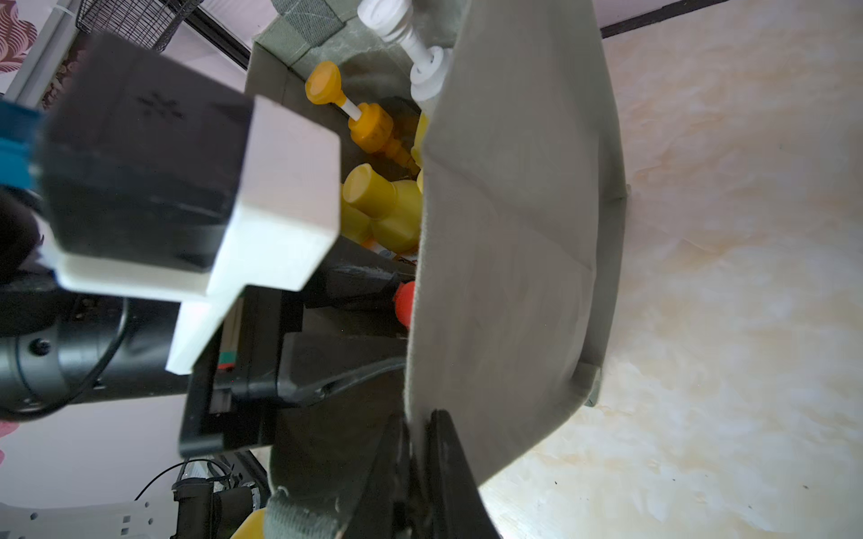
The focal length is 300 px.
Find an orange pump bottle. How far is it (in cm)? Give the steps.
Pixel: (369, 126)
Opposite edges: (351, 136), (380, 106)
Size in the image = √((380 − 351)² + (136 − 106)²) = 42 px
Physical size ≈ 3.3 cm
Distance from the camera = focal length × physical size ÷ size in the image = 300 × 3.3 ÷ 42 = 23.6 cm
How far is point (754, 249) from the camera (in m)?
0.254
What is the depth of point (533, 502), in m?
0.289
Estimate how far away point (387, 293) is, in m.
0.173
